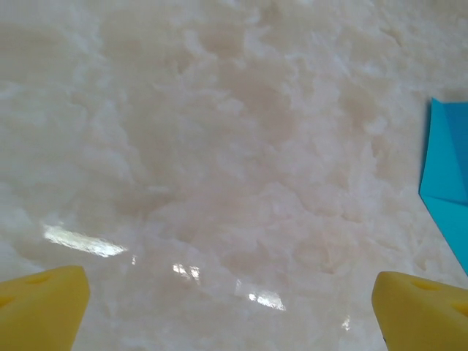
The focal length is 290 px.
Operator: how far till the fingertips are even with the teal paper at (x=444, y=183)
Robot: Approximately 16.2 centimeters.
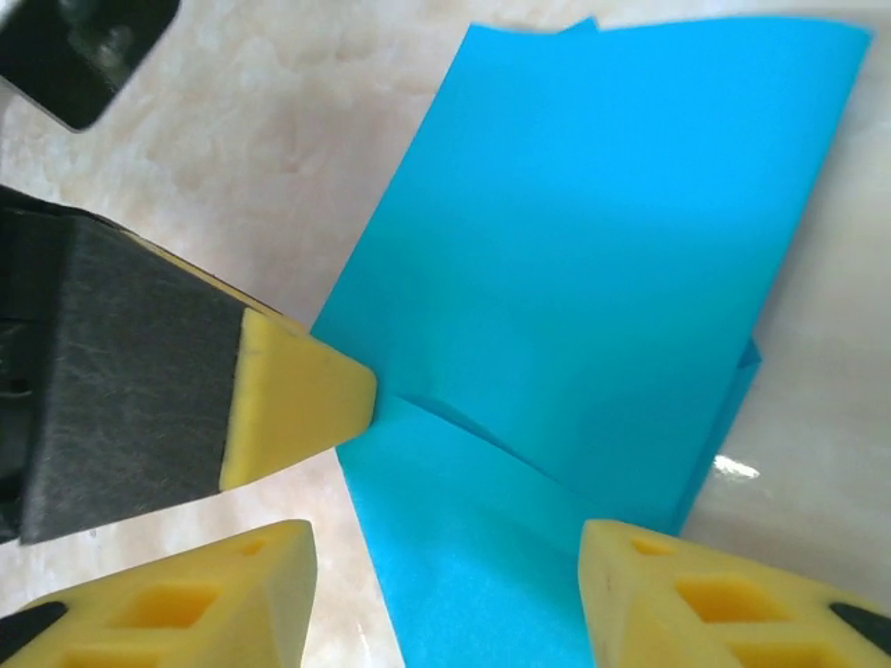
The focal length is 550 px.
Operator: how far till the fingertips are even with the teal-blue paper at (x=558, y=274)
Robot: Approximately 5.7 centimeters.
